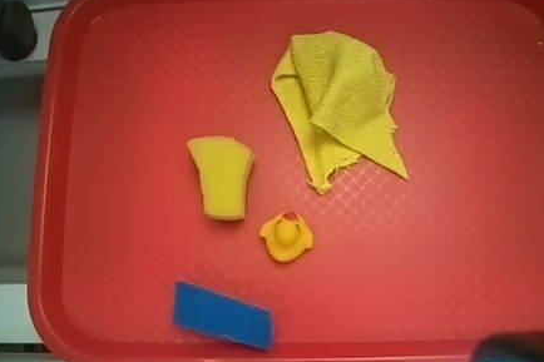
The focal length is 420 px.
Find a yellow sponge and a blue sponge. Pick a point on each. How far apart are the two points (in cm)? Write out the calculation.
Yellow sponge: pixel (223, 178), depth ≈ 27.3 cm
Blue sponge: pixel (223, 313), depth ≈ 26.9 cm
Difference in the image plane ≈ 8.9 cm
Depth difference = 27.3 - 26.9 = 0.4 cm
Total distance = √(difference in the image plane² + depth difference²) = √(8.9² + 0.4²) = 8.9 cm
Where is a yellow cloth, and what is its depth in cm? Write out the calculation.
Pixel: (336, 107)
Edge pixels: (324, 33), (347, 166)
Size in the image = √((347 - 324)² + (166 - 33)²) = 135 px
Actual size ≈ 9.3 cm
Depth = focal length · actual size / size in the image = 420 · 9.3 / 135 = 28.9 cm
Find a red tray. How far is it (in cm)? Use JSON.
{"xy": [486, 301], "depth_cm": 29.1}
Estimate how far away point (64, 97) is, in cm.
29.4
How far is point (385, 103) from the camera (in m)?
0.294
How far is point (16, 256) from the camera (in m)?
0.291
